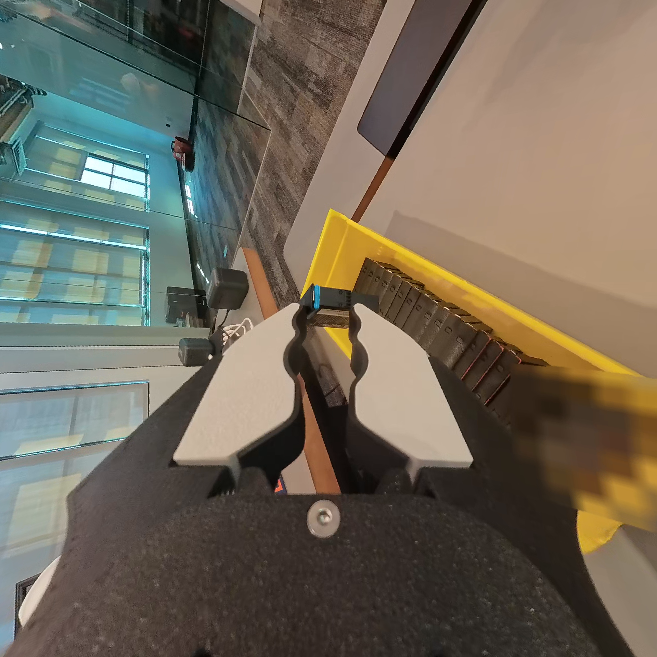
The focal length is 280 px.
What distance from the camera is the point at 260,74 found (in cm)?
265.7

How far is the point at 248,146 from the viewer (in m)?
2.92

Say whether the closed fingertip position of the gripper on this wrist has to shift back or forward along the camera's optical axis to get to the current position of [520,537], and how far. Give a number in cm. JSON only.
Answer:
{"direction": "back", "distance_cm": 9.3}

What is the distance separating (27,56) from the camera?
3828 millimetres

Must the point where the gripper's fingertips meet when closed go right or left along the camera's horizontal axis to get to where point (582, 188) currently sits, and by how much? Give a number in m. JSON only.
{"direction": "right", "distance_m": 0.185}

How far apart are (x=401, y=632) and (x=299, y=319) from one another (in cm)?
9.7

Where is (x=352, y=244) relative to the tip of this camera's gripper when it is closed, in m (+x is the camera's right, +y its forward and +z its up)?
(0.029, 0.167, 0.086)

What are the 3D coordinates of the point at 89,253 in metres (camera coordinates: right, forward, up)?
(-4.023, 4.639, 1.264)

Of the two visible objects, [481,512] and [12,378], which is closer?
[481,512]

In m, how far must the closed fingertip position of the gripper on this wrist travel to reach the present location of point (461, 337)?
0.14

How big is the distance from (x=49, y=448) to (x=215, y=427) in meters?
4.13

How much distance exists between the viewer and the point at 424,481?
6.1 cm

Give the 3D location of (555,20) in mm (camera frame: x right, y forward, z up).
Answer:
(177, 215, 241)

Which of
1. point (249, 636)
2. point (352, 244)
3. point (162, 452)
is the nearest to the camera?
point (249, 636)

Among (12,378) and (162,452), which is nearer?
(162,452)

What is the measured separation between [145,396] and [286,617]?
4.30m

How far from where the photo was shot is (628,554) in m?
0.18

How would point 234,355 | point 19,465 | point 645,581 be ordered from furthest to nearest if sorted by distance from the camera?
point 19,465 → point 645,581 → point 234,355

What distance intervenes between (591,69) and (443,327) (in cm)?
20.9

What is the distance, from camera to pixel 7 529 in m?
2.36

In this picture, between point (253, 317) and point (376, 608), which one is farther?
point (253, 317)

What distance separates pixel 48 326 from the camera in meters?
3.17

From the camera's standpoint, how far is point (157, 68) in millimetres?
3979

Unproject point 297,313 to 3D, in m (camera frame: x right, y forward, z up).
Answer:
(-0.013, 0.118, 0.006)

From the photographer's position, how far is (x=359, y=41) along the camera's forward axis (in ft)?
4.75

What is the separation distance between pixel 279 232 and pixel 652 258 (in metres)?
2.26

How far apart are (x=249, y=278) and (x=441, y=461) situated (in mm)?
499
